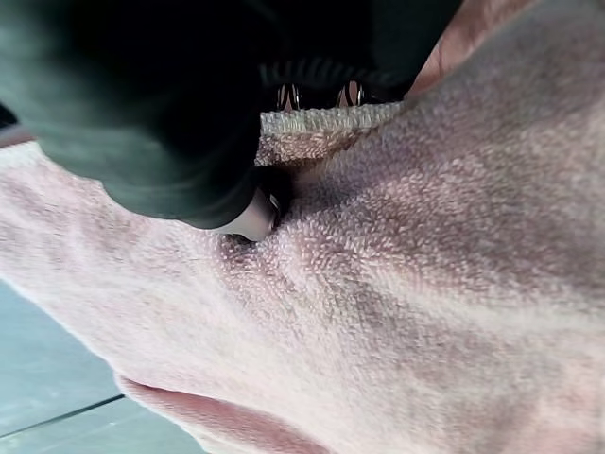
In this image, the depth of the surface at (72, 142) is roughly 4.7 cm.
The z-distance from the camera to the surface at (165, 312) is 13.4 cm.
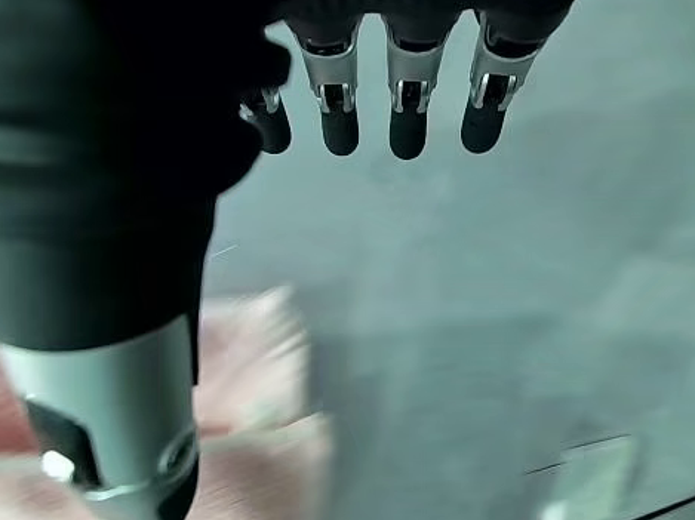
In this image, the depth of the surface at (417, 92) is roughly 13.8 cm.
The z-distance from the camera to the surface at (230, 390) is 24.5 cm.
